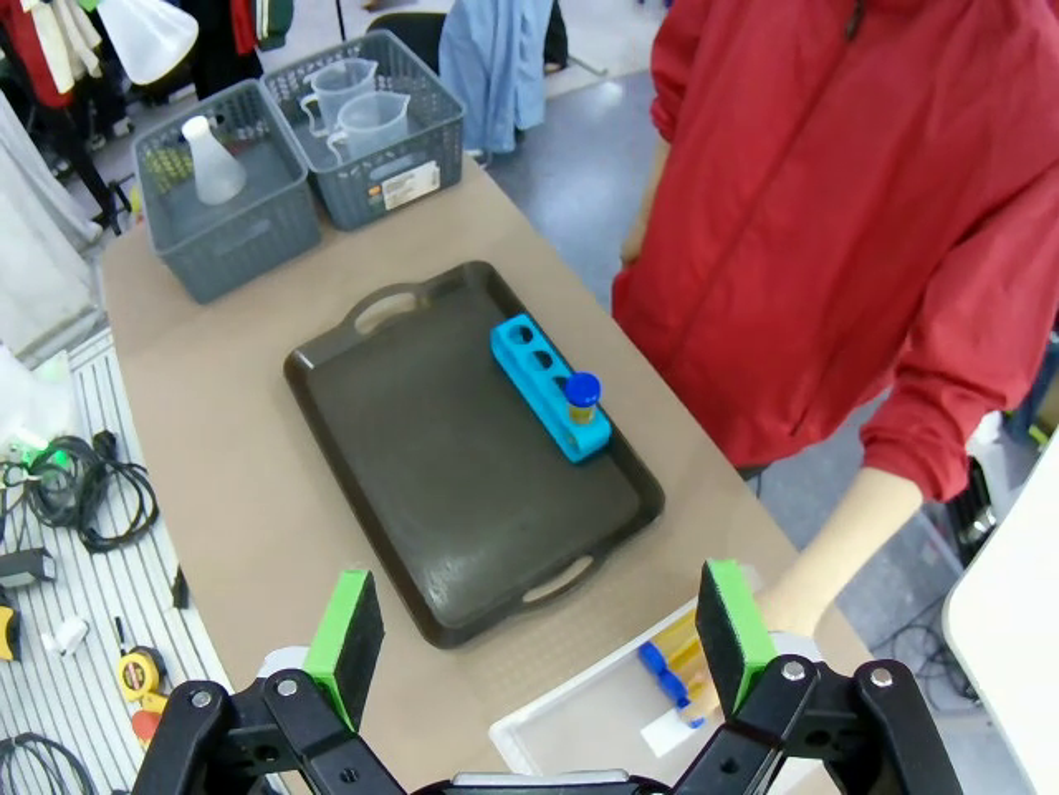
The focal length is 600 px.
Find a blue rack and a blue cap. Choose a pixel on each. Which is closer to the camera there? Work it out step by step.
Blue rack: pixel (523, 351), depth ≈ 64.3 cm
Blue cap: pixel (583, 390), depth ≈ 56.2 cm
Compare the depths: 56.2 < 64.3
Answer: blue cap
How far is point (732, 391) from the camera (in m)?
0.660
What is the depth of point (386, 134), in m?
0.732
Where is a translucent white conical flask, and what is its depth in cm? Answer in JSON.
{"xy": [219, 173], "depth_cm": 77.2}
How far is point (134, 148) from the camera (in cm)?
70.0
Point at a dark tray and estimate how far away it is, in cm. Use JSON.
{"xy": [483, 525], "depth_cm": 61.8}
